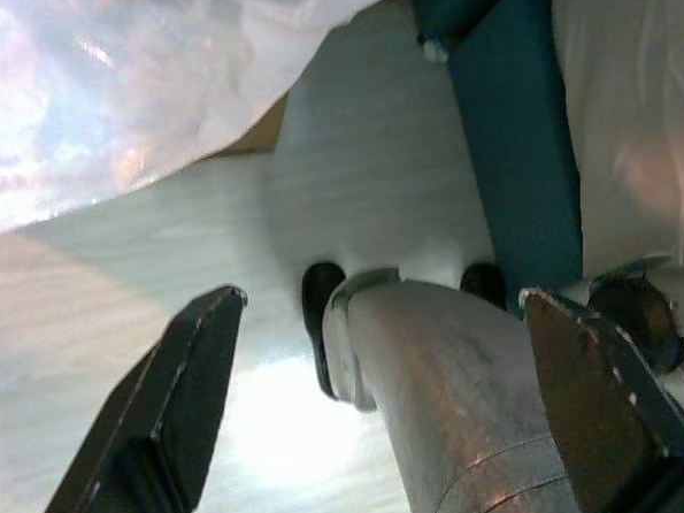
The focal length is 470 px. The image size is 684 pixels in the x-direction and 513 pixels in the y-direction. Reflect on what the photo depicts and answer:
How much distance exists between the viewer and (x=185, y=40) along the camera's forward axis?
19.0 centimetres

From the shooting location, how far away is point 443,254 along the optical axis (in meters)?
0.67

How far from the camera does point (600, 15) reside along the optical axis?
421mm

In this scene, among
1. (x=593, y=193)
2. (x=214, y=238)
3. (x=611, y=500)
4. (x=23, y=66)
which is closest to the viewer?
(x=611, y=500)

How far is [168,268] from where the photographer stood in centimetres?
60.3

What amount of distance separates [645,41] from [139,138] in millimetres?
416

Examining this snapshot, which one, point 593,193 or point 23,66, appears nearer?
point 23,66

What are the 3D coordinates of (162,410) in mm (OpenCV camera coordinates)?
(-26, 23, 70)

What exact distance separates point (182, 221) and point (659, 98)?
529 millimetres

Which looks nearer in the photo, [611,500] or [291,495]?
[611,500]

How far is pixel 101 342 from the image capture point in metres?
0.59

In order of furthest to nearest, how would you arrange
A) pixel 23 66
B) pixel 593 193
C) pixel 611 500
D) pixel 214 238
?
pixel 214 238 → pixel 593 193 → pixel 23 66 → pixel 611 500

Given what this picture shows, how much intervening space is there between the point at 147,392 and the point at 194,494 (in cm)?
2.2

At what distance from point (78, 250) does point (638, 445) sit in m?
0.64

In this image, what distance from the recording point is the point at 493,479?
117 mm

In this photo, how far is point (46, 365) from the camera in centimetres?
58.4

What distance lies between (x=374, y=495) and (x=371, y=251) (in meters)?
0.34

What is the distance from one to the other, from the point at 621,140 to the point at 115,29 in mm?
430

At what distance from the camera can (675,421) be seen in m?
0.07

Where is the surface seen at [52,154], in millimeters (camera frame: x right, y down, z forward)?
(-112, -39, 182)

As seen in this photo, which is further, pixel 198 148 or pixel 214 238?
pixel 214 238

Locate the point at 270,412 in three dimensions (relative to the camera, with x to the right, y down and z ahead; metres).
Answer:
(-0.095, 0.208, 0.628)

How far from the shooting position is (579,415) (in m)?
0.08
